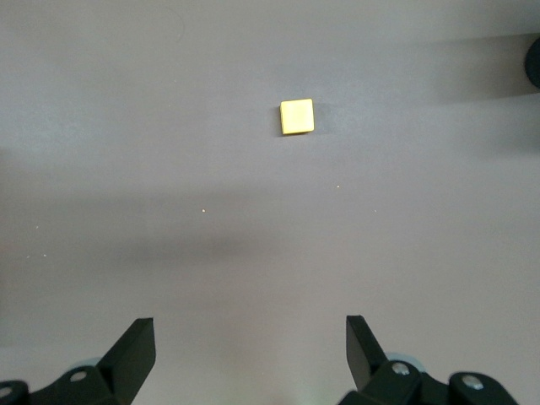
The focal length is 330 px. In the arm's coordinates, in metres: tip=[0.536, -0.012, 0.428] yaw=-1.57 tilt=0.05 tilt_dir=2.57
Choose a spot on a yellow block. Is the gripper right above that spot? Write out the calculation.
Yellow block: pixel (297, 111)
Going straight down, the gripper lands at: (270, 200)
Gap right in the picture ≈ 0.046 m
Gap up in the picture ≈ 0.146 m
Picture right, in the arm's axes = (cos(yaw), sin(yaw)) = (cos(-1.57), sin(-1.57)) = (0.001, -1.000)
Picture up, in the arm's axes = (-sin(yaw), cos(yaw)) = (1.000, 0.001)
Move = gap right * picture right + gap up * picture up = 0.046 * (0.001, -1.000) + 0.146 * (1.000, 0.001) = (0.146, -0.046) m
Goal = tip + move = (0.536, -0.012) + (0.146, -0.046) = (0.682, -0.058) m
Length of the move = sqrt(0.146^2 + (-0.046)^2) = 0.153 m
Lined up (within 0.02 m)? 0.153 >= 0.02, so no
